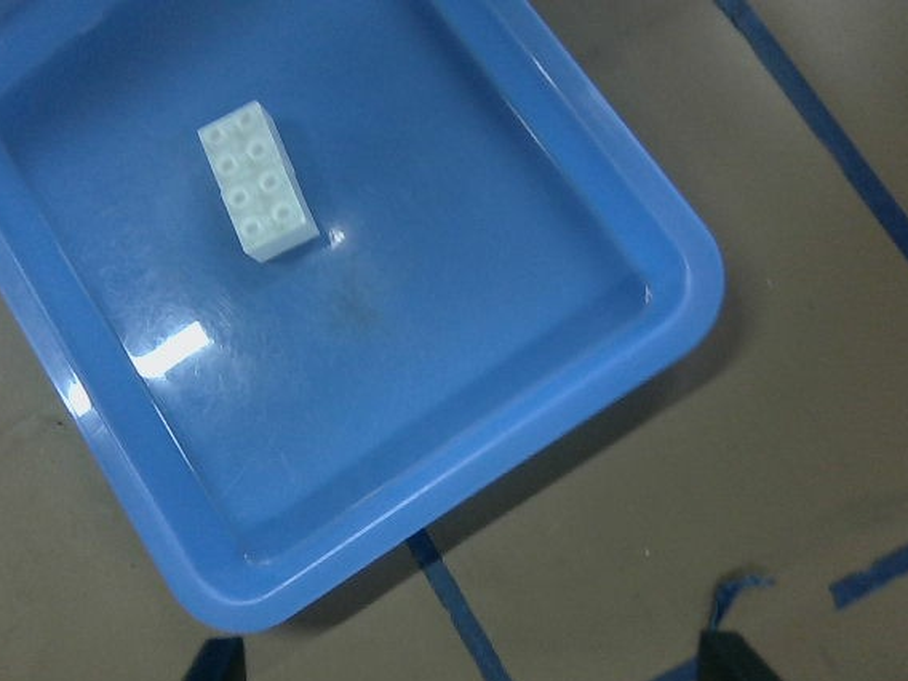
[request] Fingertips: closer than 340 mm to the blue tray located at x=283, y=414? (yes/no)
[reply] Yes.
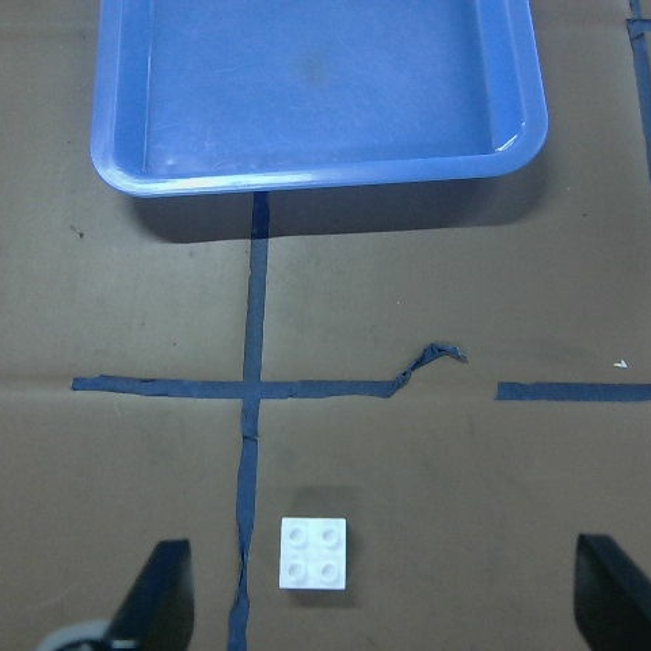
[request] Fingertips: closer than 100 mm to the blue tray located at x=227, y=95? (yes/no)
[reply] No.
